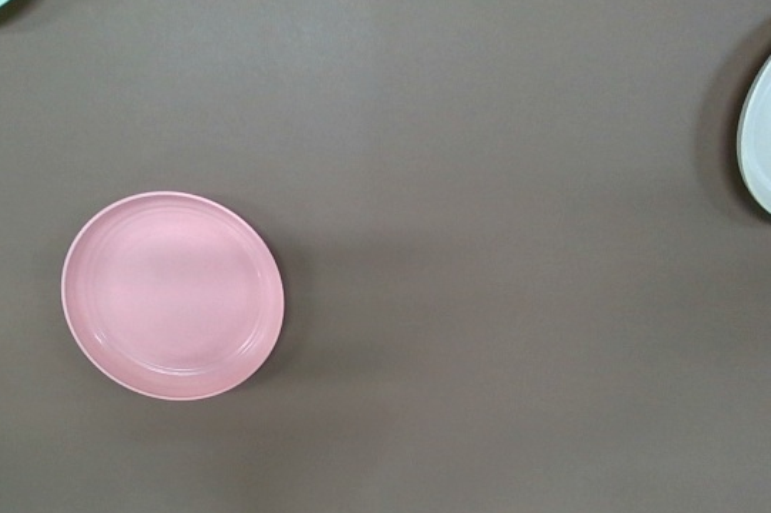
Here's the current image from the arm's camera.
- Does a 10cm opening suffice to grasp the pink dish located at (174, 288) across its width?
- no
